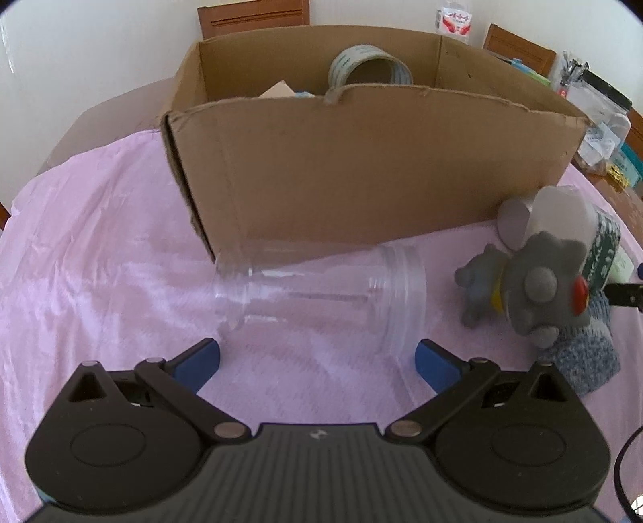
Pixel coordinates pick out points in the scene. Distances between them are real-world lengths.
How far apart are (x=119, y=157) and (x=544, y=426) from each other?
388 millimetres

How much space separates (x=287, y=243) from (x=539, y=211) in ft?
0.47

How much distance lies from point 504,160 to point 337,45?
0.22 m

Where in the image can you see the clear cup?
(322, 286)

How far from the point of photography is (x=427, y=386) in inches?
5.38

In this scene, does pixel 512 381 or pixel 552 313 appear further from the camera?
pixel 552 313

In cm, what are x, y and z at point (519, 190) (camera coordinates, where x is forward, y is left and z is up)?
(18.0, -15.0, 5.9)

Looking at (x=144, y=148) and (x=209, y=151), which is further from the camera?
(x=144, y=148)

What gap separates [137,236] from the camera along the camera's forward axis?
0.635 ft

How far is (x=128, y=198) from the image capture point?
22.1 centimetres

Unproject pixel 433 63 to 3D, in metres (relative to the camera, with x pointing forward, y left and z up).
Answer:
(0.284, -0.143, 0.254)

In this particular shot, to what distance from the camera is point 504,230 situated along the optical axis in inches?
7.43

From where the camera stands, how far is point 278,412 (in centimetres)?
13.0

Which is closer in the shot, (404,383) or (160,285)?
(404,383)

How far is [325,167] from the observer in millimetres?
125

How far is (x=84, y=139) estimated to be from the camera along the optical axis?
32.5 cm

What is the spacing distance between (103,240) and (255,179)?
15.9cm

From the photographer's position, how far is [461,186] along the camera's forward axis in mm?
160
